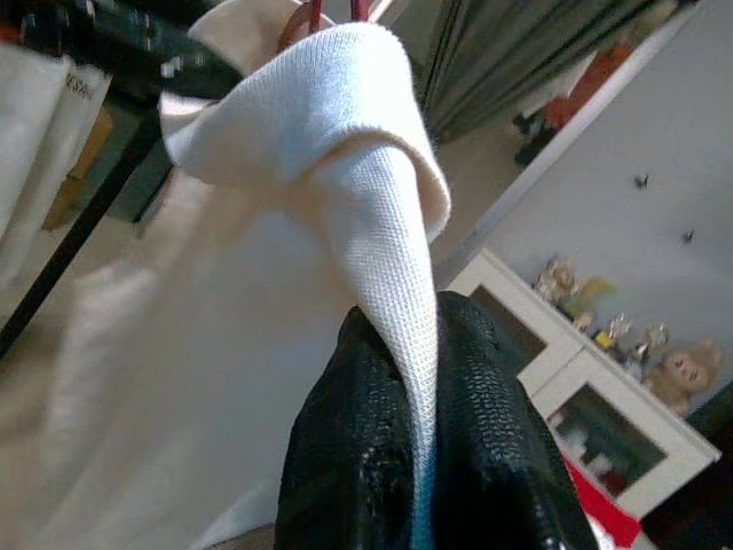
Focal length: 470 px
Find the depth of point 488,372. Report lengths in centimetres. Around 6.3 centimetres.
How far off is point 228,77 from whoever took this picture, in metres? About 0.252 metres from the camera.
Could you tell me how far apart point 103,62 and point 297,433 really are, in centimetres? My estimate is 22.5 centimetres.
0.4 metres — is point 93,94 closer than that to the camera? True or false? False.
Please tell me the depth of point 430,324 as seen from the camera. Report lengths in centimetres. 6.9 centimetres or so.
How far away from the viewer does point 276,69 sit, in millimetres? Its depth is about 101 millimetres.
